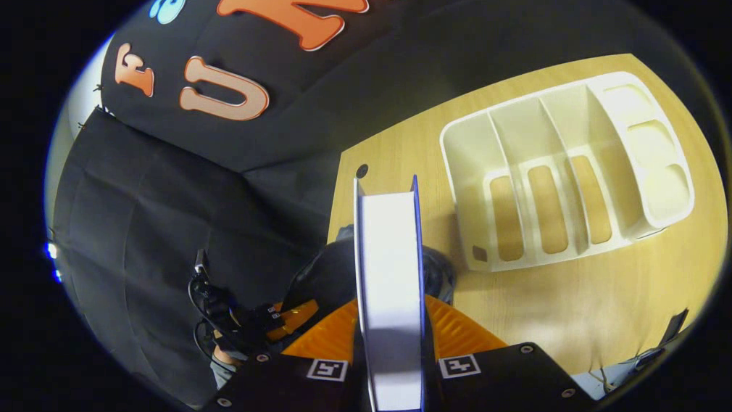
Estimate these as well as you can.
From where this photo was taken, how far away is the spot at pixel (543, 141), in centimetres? About 30.7 cm
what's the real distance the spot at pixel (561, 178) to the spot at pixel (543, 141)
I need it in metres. About 0.087 m
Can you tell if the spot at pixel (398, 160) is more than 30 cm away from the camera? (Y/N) Y
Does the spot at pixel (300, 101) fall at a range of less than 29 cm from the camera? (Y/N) N
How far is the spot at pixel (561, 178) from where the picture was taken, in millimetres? About 314 mm
